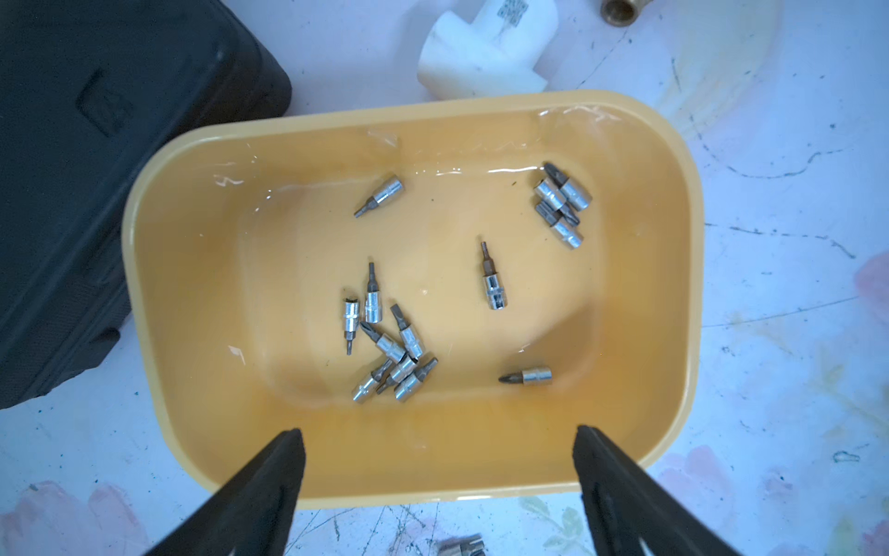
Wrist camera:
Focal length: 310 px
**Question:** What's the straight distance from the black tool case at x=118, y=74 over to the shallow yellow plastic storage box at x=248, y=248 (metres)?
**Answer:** approx 0.090 metres

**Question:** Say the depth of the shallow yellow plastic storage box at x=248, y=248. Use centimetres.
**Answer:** It's roughly 19.0 centimetres from the lens.

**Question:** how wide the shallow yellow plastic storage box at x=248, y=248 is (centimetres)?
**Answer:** Roughly 16.2 centimetres.

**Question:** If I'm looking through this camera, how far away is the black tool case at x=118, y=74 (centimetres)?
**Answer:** It's 12.5 centimetres away.

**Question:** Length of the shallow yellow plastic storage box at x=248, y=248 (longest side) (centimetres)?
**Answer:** 24.3 centimetres end to end.

